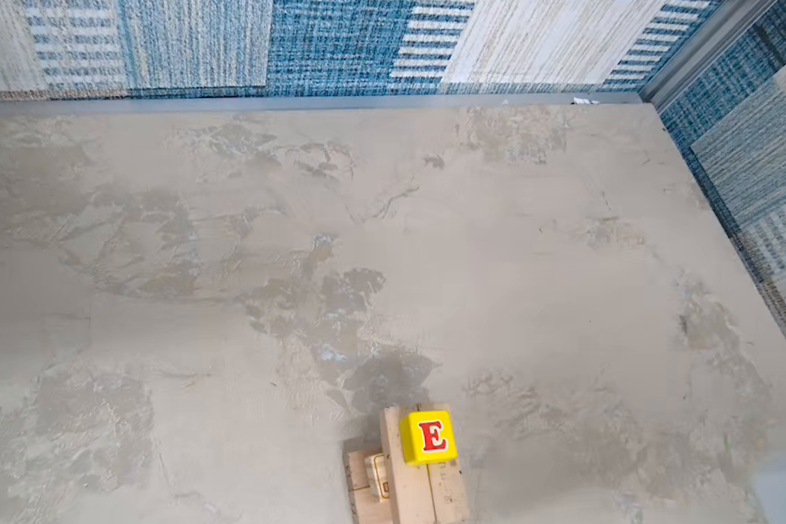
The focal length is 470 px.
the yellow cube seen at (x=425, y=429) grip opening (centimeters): 3
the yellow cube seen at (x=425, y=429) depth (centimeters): 30
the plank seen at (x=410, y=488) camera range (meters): 0.30
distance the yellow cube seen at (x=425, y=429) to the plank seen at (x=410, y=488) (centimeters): 4
